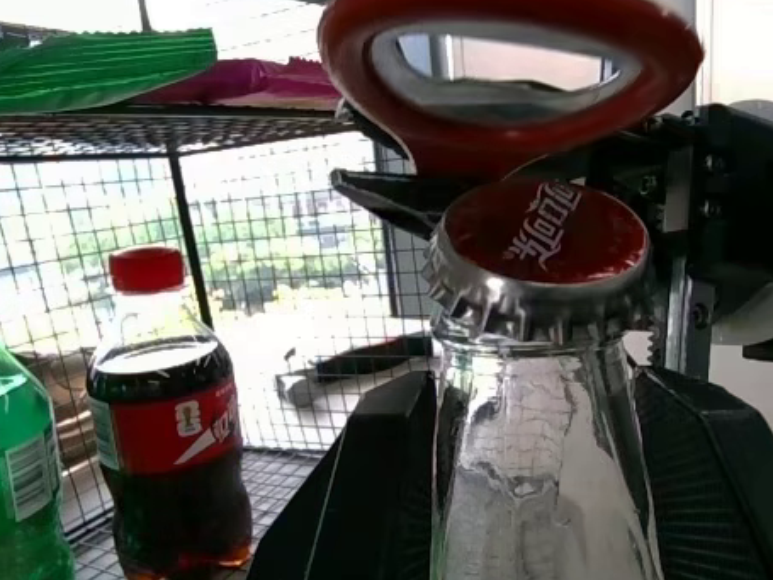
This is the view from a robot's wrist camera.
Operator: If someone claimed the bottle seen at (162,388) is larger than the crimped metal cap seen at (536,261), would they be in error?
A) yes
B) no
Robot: B)
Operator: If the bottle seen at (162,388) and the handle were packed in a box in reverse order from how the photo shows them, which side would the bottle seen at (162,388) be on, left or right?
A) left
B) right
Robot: B)
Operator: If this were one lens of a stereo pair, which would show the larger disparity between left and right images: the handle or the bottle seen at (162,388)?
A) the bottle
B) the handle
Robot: B)
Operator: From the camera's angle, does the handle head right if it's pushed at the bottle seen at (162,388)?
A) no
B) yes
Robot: A)
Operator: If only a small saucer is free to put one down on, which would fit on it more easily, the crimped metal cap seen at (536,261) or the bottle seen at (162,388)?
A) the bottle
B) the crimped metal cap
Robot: B)
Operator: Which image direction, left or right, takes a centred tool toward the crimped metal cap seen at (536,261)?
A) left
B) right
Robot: B)
